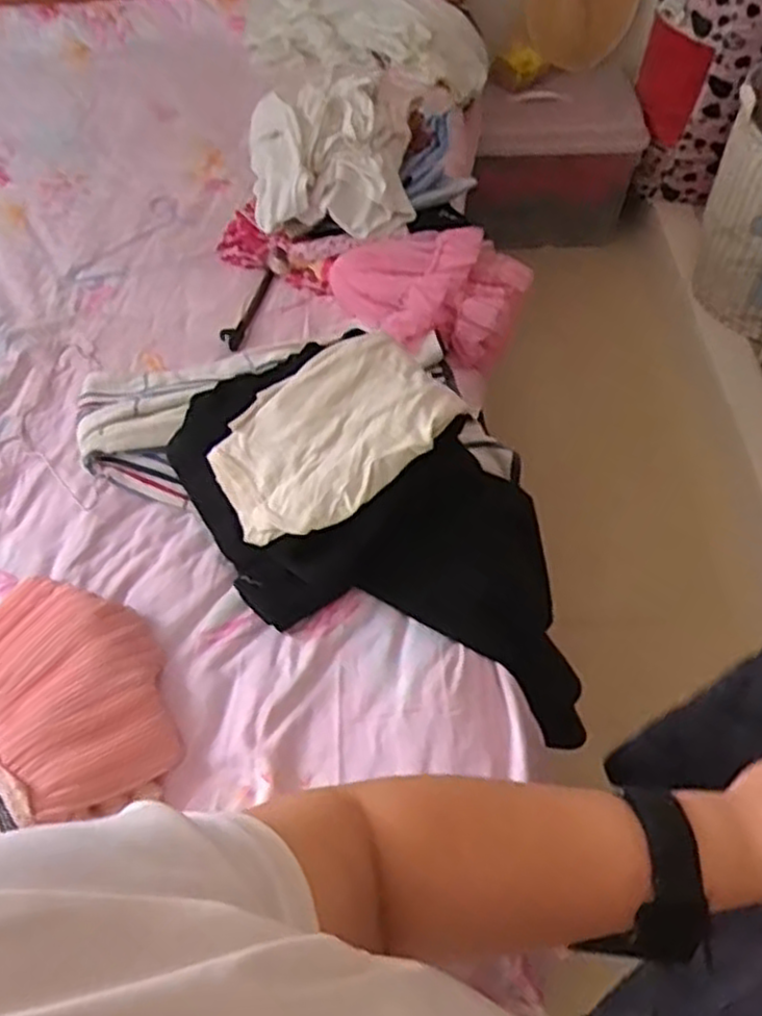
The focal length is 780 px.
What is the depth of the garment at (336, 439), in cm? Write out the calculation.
Edges: (244, 541), (434, 379)
True size ≈ 31.2 cm
Apparent size = √((434 − 244)² + (541 − 379)²) = 250 px
Distance from the camera = focal length × true size ÷ apparent size = 780 × 31.2 ÷ 250 = 97.3 cm
